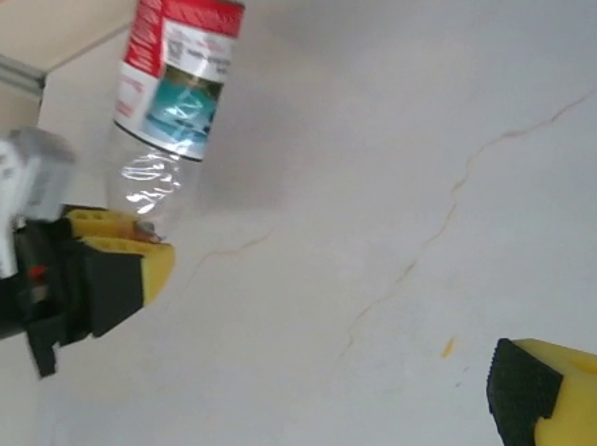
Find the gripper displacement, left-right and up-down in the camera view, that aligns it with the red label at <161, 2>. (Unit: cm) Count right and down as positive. [-3.6, -2.3]
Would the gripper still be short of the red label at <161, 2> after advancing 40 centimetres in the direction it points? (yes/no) No
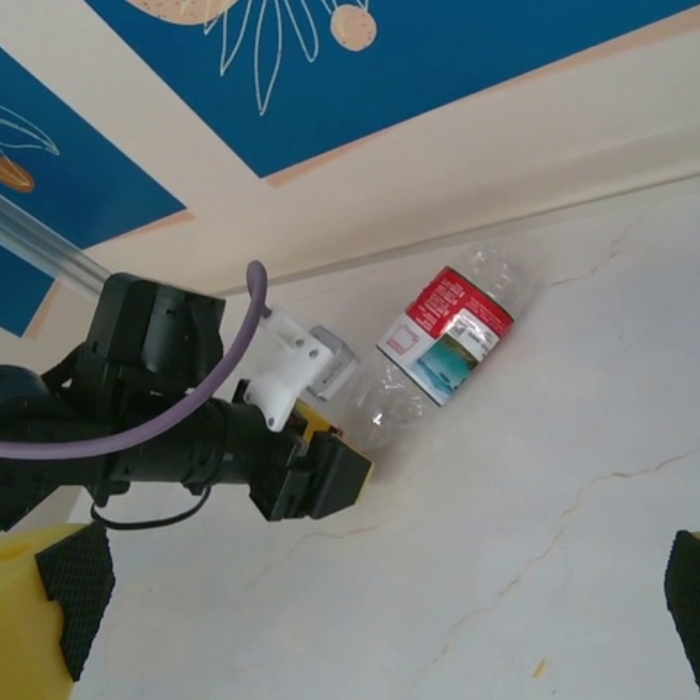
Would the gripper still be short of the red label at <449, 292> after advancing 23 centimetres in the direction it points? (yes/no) Yes
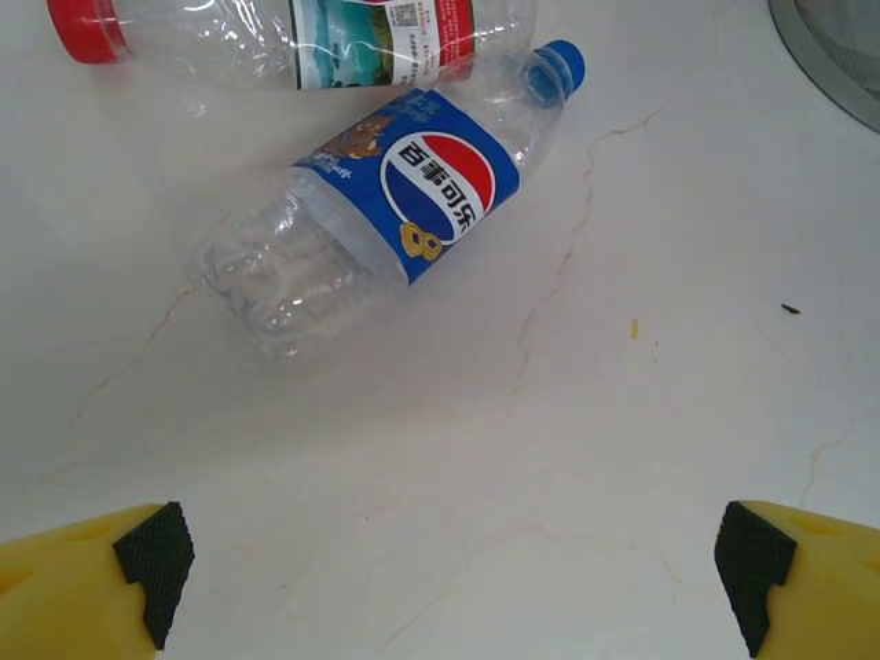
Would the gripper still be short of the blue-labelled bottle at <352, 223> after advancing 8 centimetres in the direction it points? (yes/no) Yes
